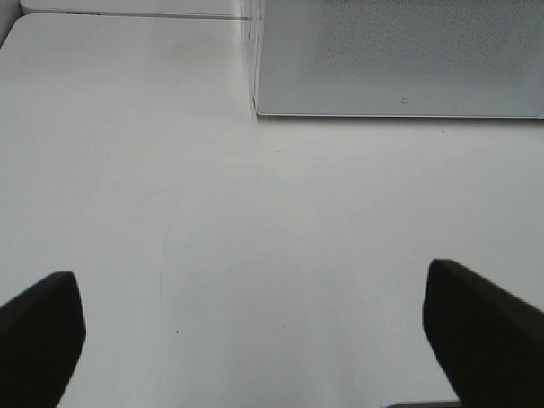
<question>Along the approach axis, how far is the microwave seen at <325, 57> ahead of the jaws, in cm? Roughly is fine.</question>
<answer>40 cm.</answer>
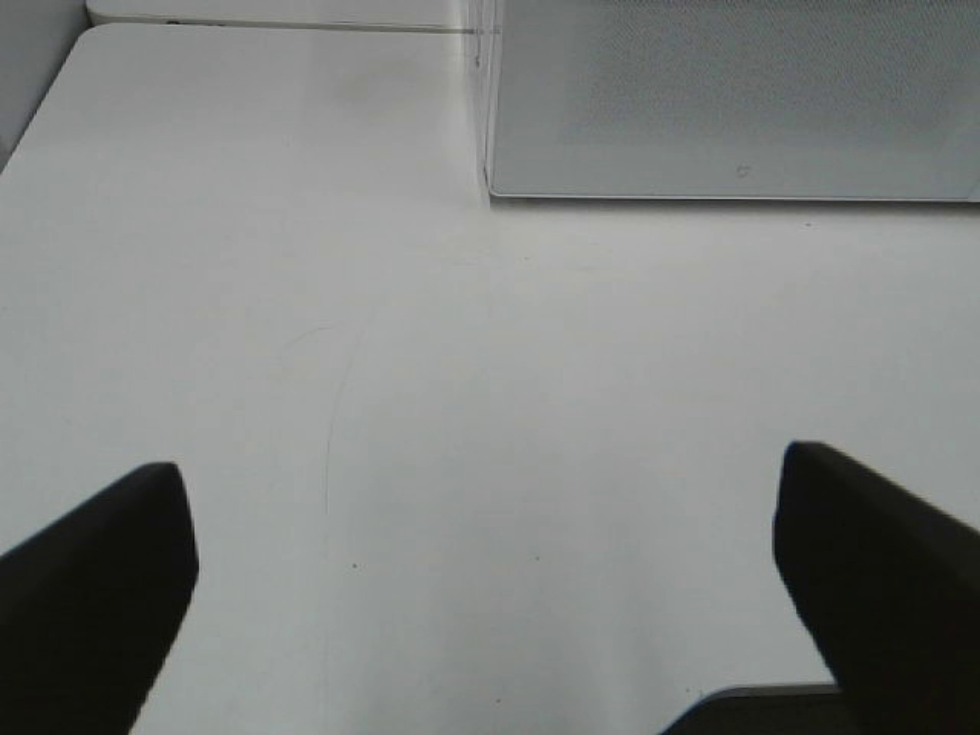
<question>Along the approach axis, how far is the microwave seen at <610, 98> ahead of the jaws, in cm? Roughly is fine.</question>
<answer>40 cm.</answer>
